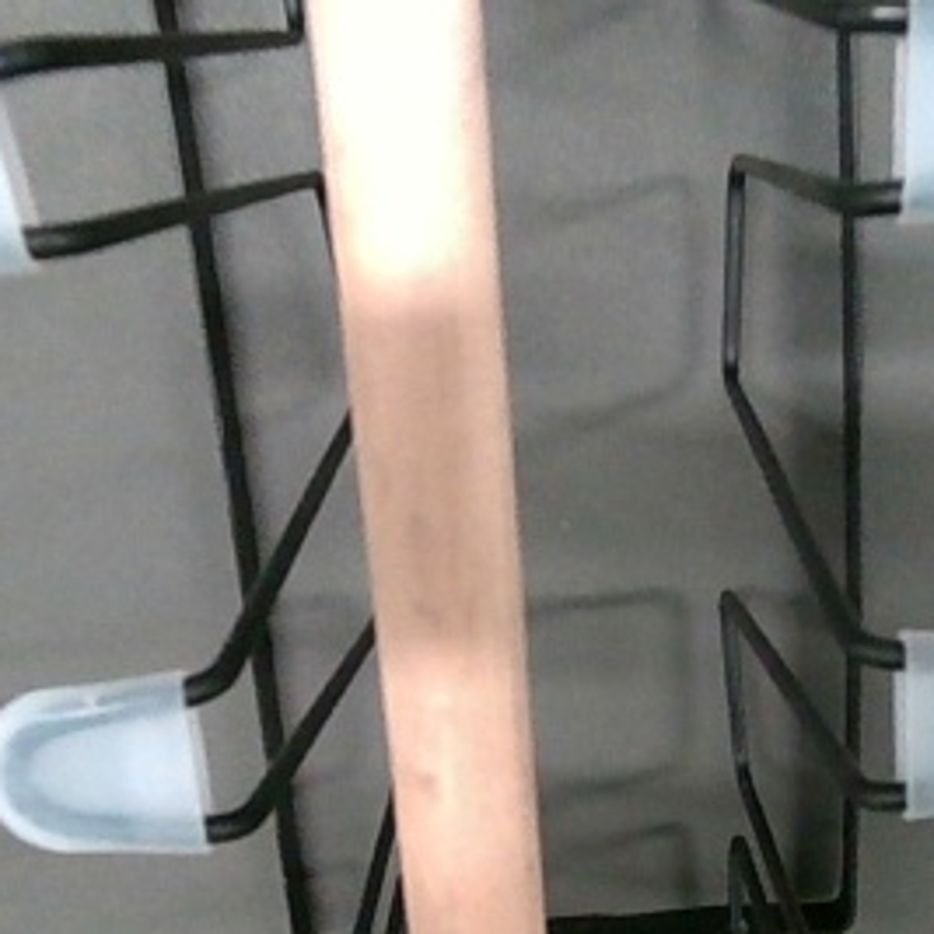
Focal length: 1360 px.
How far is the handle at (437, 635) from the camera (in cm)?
11.7
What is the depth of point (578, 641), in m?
0.31
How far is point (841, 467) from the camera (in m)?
0.29
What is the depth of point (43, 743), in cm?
14.5
